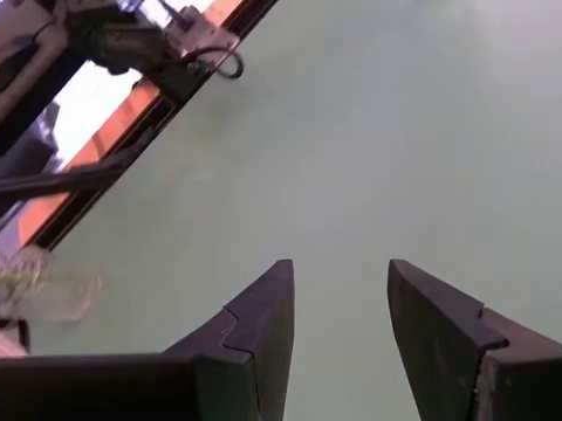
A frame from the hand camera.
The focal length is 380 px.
how far away is the surface at x=112, y=271 from the camera in this shot
Use inches. Format: JSON Answer: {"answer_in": 17.7}
How far into the scene is the surface at x=355, y=91, counting from the camera in inches? Format: JSON Answer: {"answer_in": 13.9}
Report the point-to-point distance between the surface at x=69, y=139 and the surface at x=481, y=248. Use inches. Format: JSON Answer: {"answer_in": 25.7}
How far is the surface at x=112, y=271 located from the surface at x=355, y=91 in inches? Format: JSON Answer: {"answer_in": 13.0}
How far is it from the surface at x=26, y=126 over to the surface at x=307, y=20 in inches? Format: JSON Answer: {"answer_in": 23.9}
At what distance from the camera does the surface at x=26, y=126 appear in inches? Format: JSON Answer: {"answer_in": 29.9}
